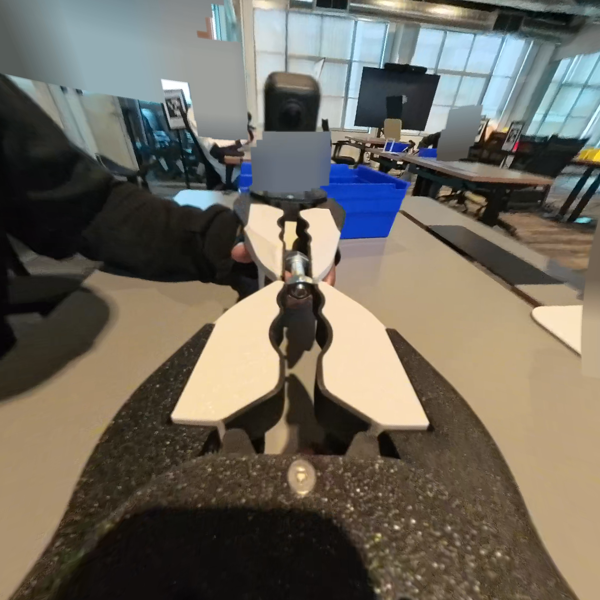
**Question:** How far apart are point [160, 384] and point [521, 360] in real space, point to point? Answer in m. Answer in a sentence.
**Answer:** It's about 0.322 metres.

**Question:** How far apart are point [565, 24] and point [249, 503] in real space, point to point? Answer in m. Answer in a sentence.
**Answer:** It's about 8.579 metres.

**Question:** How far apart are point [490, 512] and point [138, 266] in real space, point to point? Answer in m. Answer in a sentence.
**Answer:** It's about 0.382 metres.

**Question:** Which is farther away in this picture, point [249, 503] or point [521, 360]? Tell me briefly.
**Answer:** point [521, 360]

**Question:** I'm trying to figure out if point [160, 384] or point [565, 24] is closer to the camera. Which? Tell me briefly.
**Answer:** Looks like point [160, 384].

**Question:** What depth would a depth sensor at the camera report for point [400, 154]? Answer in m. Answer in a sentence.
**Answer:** The depth is 3.083 metres.

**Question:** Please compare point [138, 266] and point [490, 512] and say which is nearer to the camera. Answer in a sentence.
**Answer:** I'd say point [490, 512].

